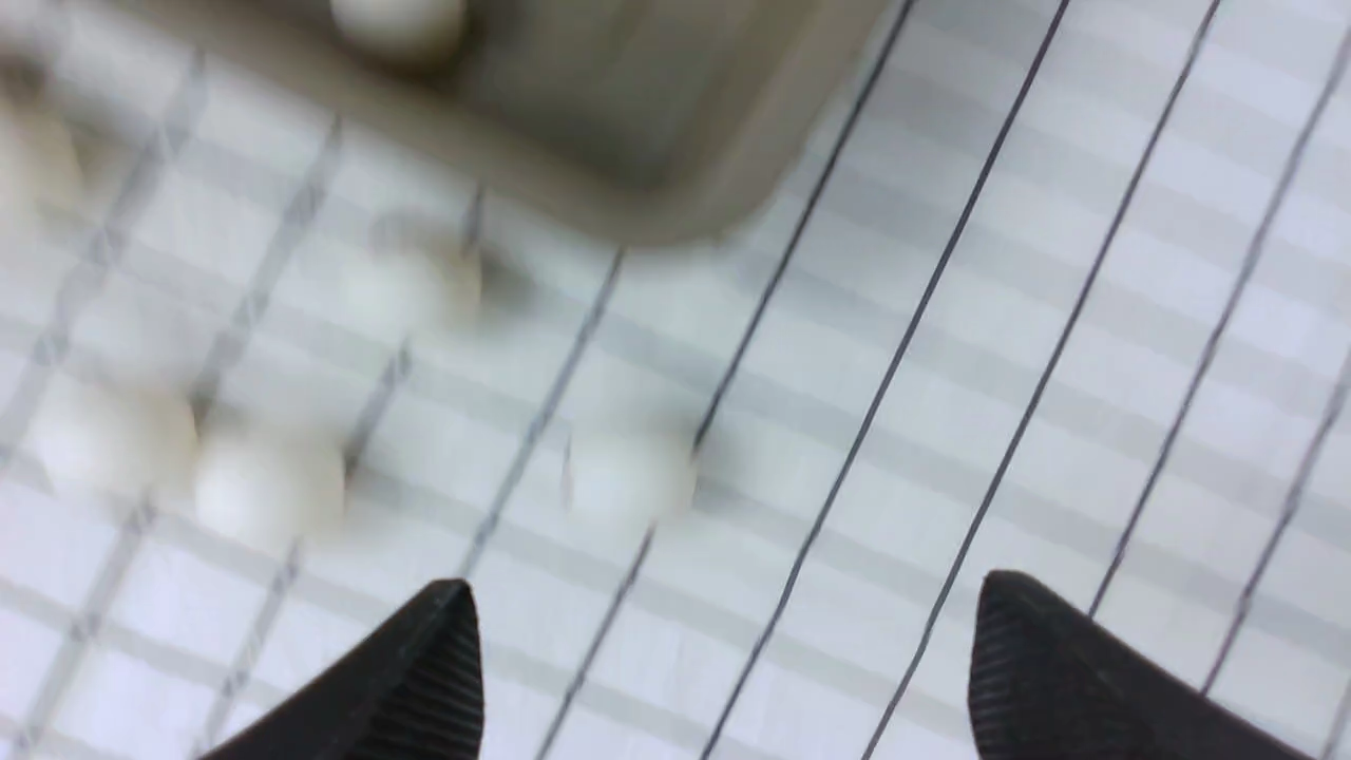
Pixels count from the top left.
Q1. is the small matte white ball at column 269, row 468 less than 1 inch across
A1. Nope.

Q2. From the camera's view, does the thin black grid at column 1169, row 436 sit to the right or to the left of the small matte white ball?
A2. Right.

